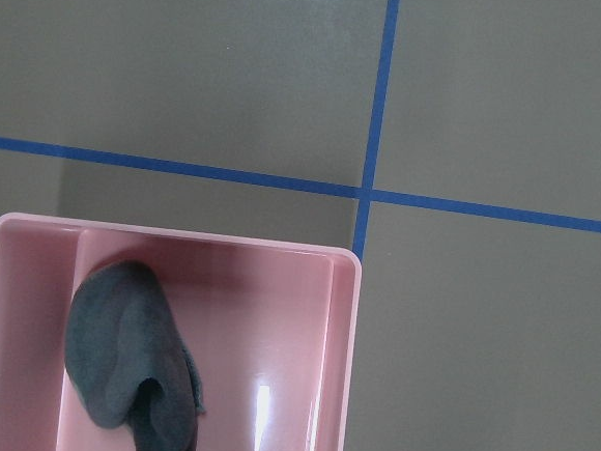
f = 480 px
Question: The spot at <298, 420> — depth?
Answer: 41.9 centimeters

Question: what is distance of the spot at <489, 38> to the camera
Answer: 42.0 centimeters

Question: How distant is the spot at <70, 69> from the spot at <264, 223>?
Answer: 21.6 centimeters

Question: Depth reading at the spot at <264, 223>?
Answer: 42.2 centimeters

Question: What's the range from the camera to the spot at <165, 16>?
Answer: 42.2 centimeters

